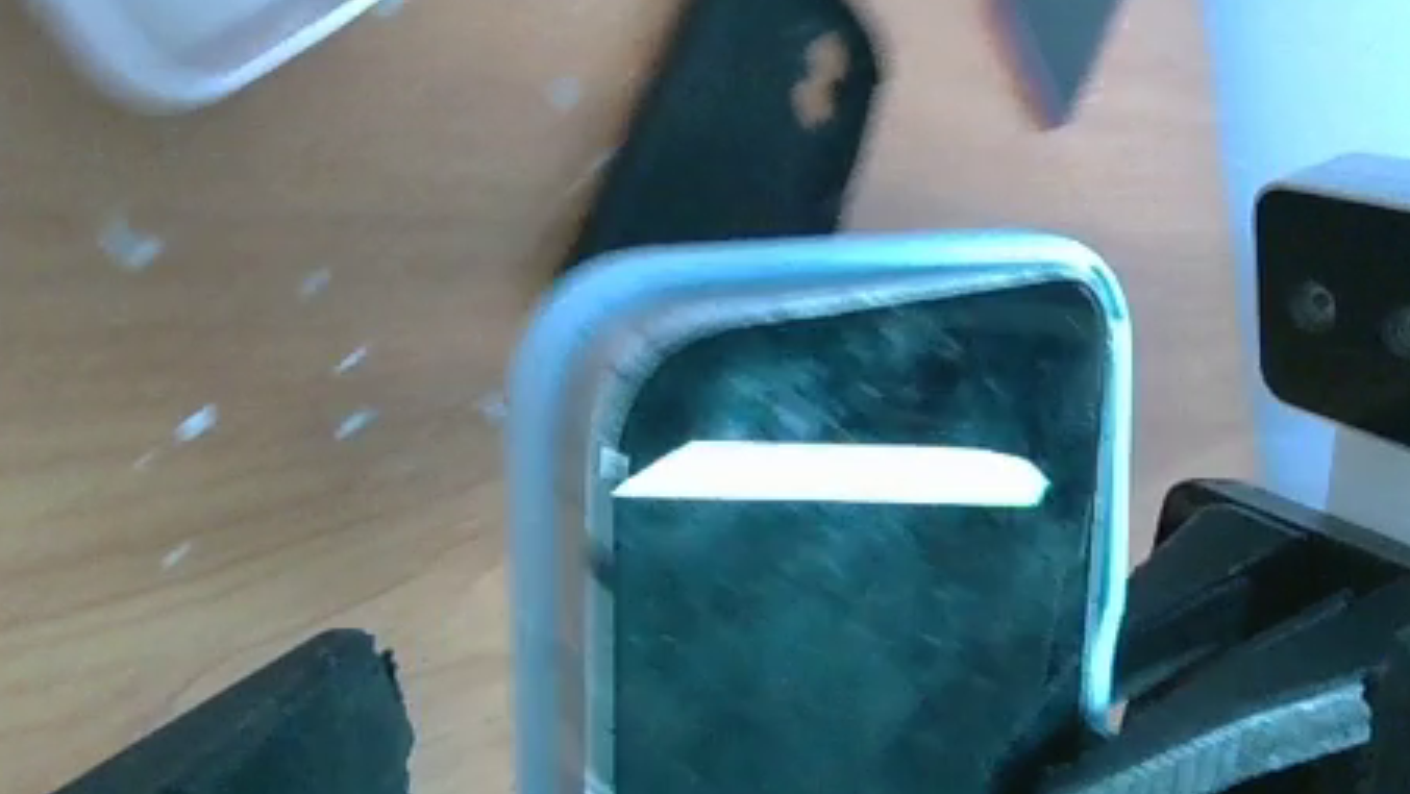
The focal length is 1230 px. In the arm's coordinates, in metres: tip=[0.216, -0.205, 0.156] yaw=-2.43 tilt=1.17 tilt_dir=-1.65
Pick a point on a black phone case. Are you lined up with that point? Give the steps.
Black phone case: pixel (758, 98)
Where the gripper would land if it went straight down: (561, 687)
Offset right in the image ≈ 0.165 m
Offset up in the image ≈ 0.141 m
Image right, in the arm's axes = (cos(yaw), sin(yaw)) = (cos(-2.43), sin(-2.43)) = (-0.757, -0.653)
Image up, in the arm's axes = (-sin(yaw), cos(yaw)) = (0.653, -0.757)
Move = offset right × image right + offset up × image up = 0.165 × (-0.757, -0.653) + 0.141 × (0.653, -0.757) = (-0.033, -0.214) m
Target = tip + move = (0.216, -0.205) + (-0.033, -0.214) = (0.183, -0.419) m
Length of the move = √((-0.033)² + (-0.214)²) = 0.217 m
Lined up (within 0.02 m)? 0.217 ≥ 0.02, so no
